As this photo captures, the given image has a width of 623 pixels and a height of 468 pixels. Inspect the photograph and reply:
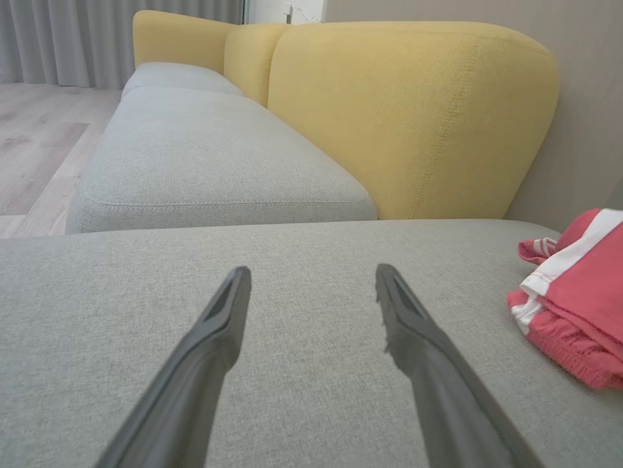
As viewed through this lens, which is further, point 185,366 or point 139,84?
point 139,84

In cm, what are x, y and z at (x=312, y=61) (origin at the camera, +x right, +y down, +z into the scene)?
(0.3, -55.5, 103.9)

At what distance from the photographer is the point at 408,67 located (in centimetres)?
64.3

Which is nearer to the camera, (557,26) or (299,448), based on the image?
(299,448)

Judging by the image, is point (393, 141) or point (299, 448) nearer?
point (299, 448)

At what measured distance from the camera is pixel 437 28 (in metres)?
0.622

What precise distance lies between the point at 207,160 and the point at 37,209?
0.841m

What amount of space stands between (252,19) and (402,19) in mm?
2172

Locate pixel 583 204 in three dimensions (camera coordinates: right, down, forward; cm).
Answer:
(55.7, -6.1, 63.6)

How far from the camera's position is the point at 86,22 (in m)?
2.745

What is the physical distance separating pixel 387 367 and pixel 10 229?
45.61 inches

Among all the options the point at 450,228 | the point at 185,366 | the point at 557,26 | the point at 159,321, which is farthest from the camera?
the point at 557,26

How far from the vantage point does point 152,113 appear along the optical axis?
2.799ft

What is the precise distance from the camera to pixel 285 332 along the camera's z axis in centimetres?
23.6

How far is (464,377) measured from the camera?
0.205ft

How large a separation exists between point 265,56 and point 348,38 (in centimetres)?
76.3

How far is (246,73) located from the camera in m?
1.783

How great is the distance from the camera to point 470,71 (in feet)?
1.798

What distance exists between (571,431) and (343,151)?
2.456 feet

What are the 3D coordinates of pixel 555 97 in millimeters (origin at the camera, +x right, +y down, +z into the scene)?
(487, -273, 626)

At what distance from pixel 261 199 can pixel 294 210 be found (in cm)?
6.2

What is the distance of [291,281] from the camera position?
0.961ft

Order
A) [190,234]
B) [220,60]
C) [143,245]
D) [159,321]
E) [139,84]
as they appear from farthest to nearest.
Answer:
[220,60]
[139,84]
[190,234]
[143,245]
[159,321]
